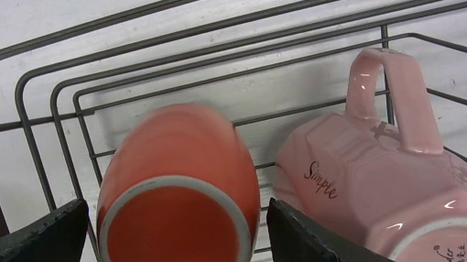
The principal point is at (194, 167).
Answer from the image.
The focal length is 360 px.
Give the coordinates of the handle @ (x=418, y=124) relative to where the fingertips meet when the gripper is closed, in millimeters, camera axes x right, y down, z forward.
(100, -42, -3)
